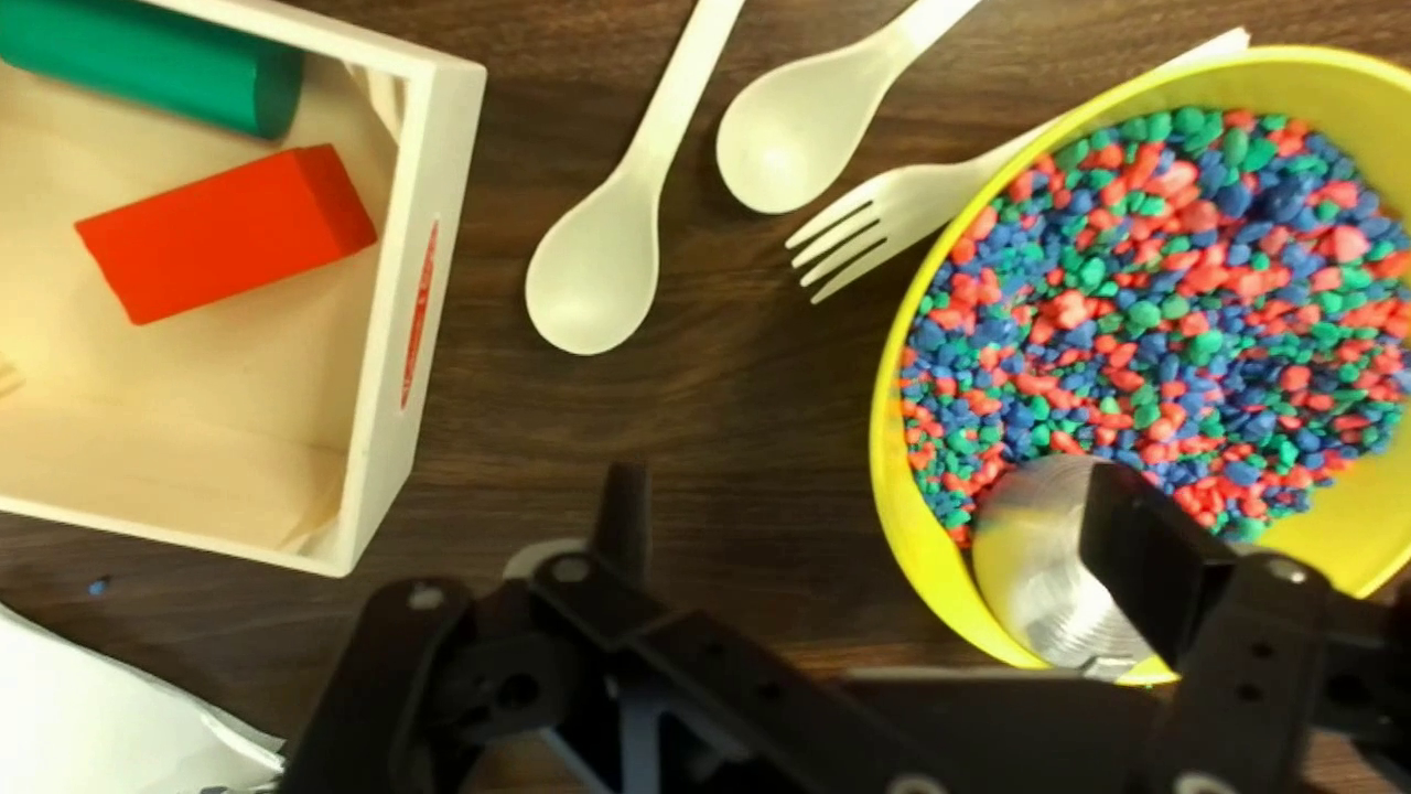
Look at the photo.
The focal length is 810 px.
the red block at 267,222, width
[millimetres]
Just about 29 mm.
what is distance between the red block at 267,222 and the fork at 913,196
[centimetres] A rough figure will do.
Around 18 cm, point to point.
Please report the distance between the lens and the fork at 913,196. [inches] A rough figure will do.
Depth: 10 in.
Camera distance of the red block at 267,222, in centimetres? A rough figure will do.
The depth is 21 cm.
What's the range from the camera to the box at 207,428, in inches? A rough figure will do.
About 10 in from the camera.
